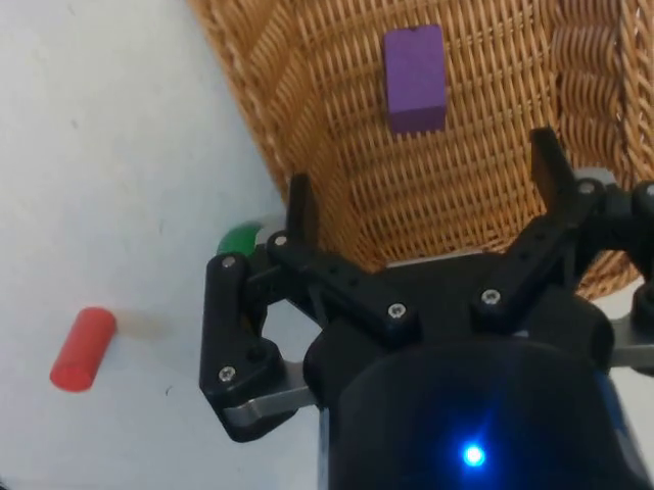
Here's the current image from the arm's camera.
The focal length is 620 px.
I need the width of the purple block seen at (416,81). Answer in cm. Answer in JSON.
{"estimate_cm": 3.1}
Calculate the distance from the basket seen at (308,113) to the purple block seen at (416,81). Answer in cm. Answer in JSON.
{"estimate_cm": 6.1}
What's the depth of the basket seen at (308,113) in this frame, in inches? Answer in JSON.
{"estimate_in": 13.4}
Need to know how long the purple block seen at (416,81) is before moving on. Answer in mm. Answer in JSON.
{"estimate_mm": 55}
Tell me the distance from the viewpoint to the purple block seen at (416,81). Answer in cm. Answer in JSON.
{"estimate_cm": 32.0}
